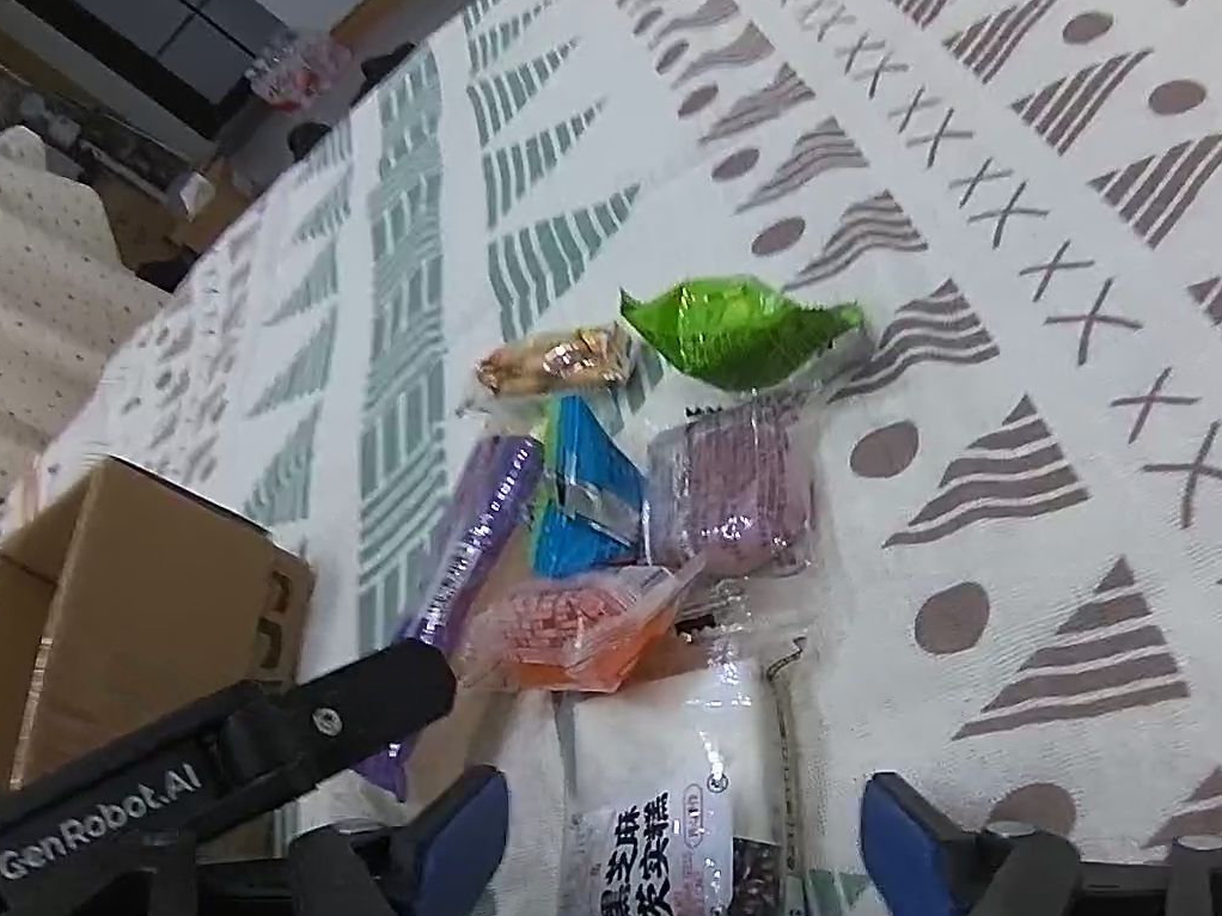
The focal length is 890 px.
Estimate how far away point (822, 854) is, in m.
0.174
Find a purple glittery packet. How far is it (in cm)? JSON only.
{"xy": [492, 499], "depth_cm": 23.2}
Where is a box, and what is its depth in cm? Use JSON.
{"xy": [133, 600], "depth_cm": 25.1}
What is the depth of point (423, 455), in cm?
31.6
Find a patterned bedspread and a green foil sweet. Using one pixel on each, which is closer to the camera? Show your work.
Patterned bedspread: pixel (1190, 126), depth ~ 18.2 cm
Green foil sweet: pixel (738, 336), depth ~ 20.6 cm
Compare the depths: 18.2 < 20.6
Answer: patterned bedspread
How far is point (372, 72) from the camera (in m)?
1.715
